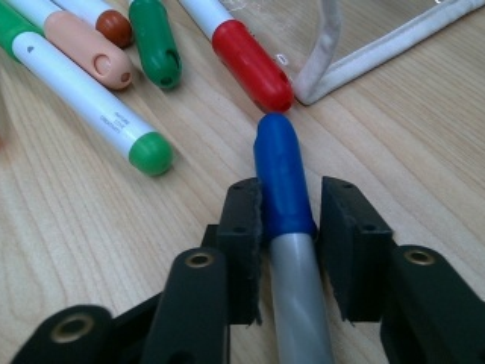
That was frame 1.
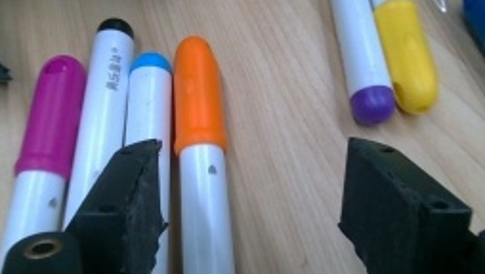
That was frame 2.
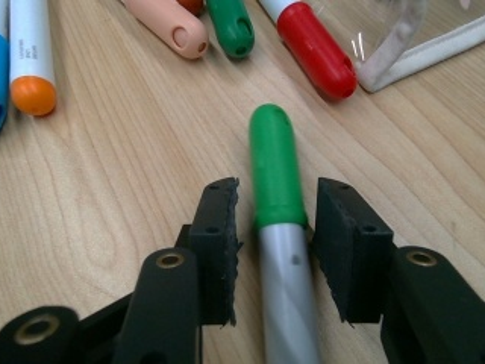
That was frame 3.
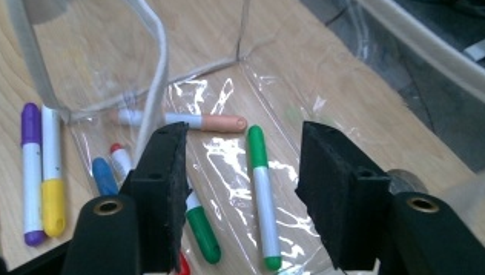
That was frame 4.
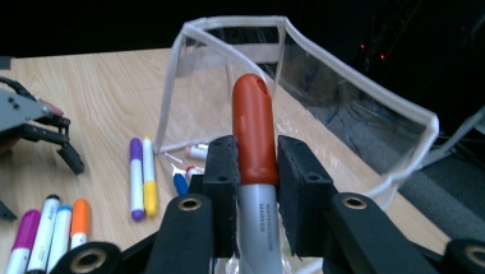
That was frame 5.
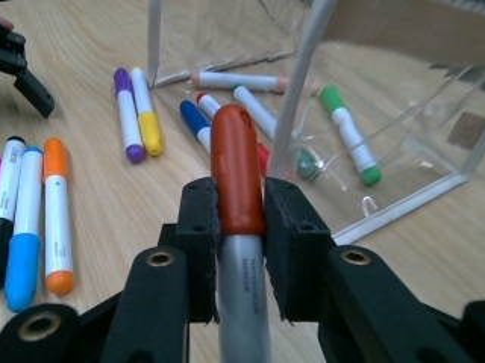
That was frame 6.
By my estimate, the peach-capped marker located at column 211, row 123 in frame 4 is 33.2cm from the camera.
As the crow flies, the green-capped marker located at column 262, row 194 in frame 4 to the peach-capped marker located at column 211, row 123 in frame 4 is 8.6cm.
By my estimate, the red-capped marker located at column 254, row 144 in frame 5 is 10.3cm from the camera.
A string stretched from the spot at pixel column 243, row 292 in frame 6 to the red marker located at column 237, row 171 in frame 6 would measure 3.6cm.
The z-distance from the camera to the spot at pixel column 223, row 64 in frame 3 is 14.7cm.
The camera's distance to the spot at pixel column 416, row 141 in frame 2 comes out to 15.3cm.
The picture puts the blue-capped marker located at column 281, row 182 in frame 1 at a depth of 9.4cm.
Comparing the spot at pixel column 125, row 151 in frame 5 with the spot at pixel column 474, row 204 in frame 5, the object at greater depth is the spot at pixel column 474, row 204 in frame 5.
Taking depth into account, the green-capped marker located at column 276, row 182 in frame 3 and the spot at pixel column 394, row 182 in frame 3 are 5.4cm apart.
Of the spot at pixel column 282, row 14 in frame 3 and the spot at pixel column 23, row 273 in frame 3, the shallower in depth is the spot at pixel column 23, row 273 in frame 3.
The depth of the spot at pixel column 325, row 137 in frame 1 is 12.9cm.
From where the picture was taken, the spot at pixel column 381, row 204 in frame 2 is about 8.2cm away.
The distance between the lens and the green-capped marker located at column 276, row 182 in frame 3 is 9.3cm.
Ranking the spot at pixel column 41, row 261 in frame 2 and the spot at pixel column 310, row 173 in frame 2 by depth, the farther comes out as the spot at pixel column 310, row 173 in frame 2.
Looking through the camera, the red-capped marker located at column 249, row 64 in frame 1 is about 13.3cm away.
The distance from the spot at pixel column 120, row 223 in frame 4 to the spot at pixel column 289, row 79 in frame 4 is 34.8cm.
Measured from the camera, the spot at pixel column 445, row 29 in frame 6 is 12.7cm away.
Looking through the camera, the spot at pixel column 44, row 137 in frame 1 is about 13.7cm away.
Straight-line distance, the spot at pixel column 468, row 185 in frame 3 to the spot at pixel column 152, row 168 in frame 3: 11.7cm.
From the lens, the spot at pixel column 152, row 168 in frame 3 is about 12.3cm away.
